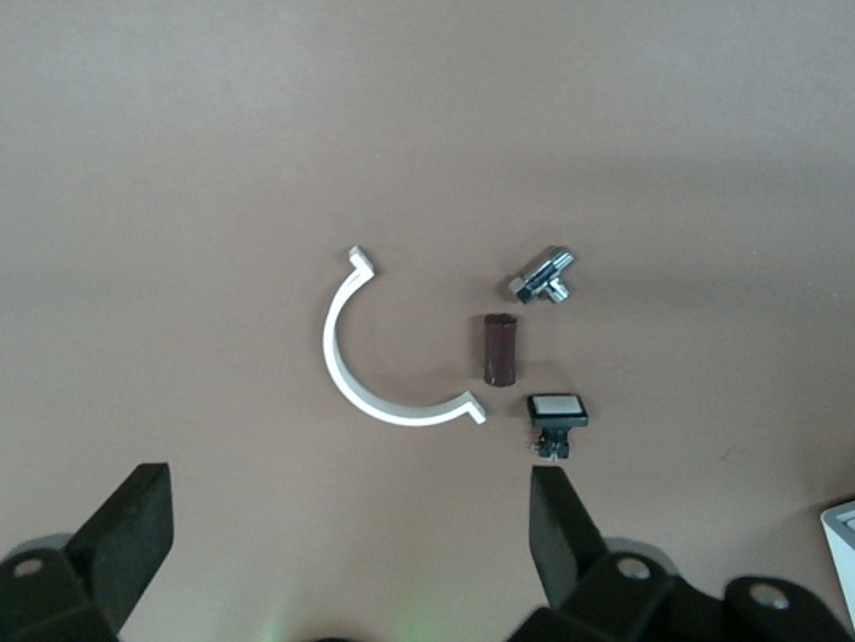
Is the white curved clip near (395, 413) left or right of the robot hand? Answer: Right, that's it.
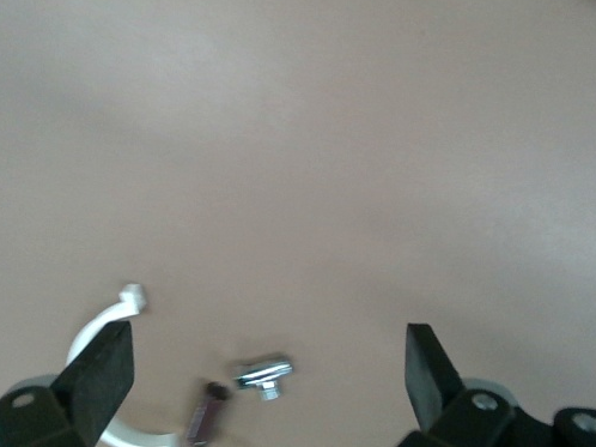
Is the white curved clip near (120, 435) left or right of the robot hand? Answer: Left, that's it.
